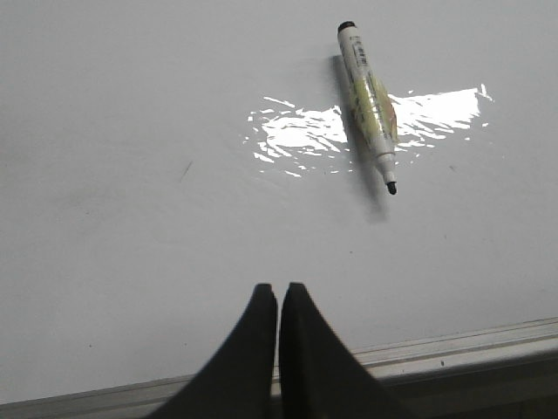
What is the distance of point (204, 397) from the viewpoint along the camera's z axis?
6.5 cm

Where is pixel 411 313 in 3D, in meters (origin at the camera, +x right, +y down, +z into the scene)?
(0.078, 0.072, 0.256)

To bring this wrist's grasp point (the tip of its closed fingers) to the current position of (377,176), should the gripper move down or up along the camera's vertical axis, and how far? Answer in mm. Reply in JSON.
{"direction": "up", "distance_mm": 43}

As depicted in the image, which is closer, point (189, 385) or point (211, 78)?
point (189, 385)

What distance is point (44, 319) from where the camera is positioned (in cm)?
25.0

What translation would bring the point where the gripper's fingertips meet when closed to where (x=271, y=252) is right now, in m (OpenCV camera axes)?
(-0.005, 0.005, 0.151)

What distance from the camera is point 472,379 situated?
0.24m

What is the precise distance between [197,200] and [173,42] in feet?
0.42

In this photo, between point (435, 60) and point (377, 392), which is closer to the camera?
point (377, 392)

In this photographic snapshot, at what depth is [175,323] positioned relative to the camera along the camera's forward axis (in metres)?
0.25

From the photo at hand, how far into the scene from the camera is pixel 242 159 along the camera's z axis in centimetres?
29.1

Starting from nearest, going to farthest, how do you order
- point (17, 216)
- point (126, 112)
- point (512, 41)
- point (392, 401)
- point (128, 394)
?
point (392, 401)
point (128, 394)
point (17, 216)
point (126, 112)
point (512, 41)

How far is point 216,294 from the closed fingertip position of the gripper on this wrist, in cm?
14.9

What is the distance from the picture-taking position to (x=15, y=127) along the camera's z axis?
11.53 inches

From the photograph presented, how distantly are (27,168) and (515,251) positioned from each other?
317 mm

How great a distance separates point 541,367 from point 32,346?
287mm

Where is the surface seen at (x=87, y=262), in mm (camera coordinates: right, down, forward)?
(-116, 42, 262)

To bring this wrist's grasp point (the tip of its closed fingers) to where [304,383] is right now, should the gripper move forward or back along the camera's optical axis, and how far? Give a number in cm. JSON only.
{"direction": "back", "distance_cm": 4.6}

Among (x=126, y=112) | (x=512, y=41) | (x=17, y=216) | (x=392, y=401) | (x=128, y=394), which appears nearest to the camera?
(x=392, y=401)

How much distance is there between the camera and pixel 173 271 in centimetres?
26.2

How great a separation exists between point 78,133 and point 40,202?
52mm

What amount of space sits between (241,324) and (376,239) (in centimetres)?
19.5

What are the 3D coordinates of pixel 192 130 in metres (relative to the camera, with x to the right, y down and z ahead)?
(-0.060, -0.043, 0.297)

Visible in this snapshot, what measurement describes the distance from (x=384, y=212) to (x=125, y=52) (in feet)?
0.71

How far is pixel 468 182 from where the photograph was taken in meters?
0.29

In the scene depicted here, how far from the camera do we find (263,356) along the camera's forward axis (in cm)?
7.8

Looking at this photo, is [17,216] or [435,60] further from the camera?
[435,60]
